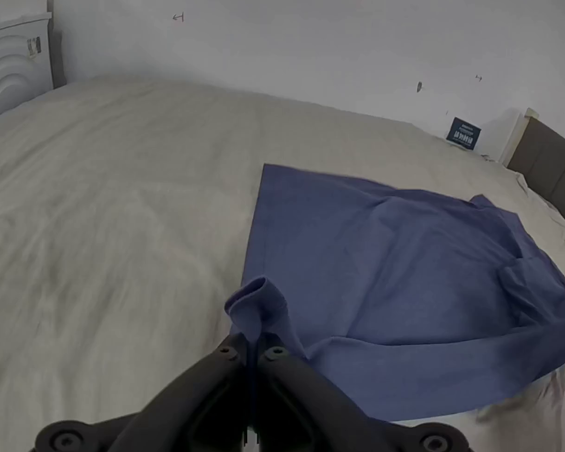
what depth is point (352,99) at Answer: 95.4 centimeters
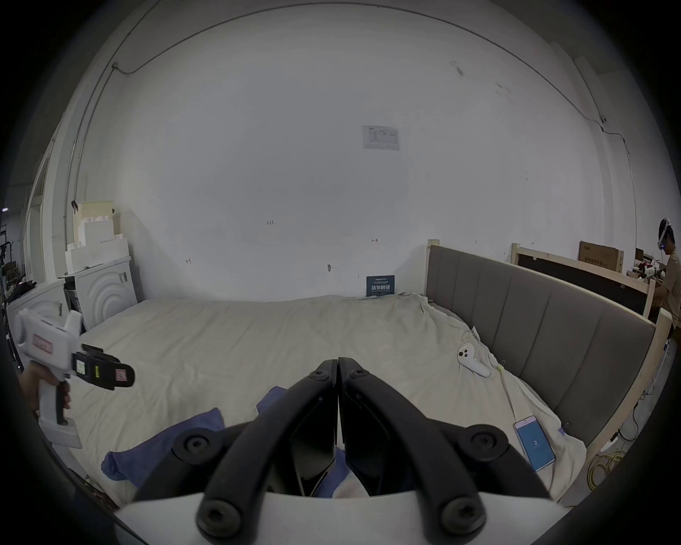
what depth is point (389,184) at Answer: 110.2 centimeters
